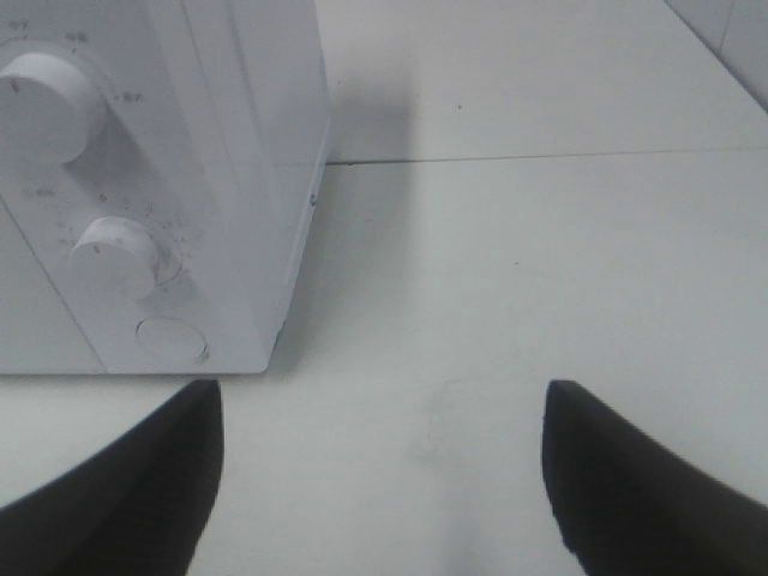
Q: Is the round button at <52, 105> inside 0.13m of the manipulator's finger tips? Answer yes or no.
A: No.
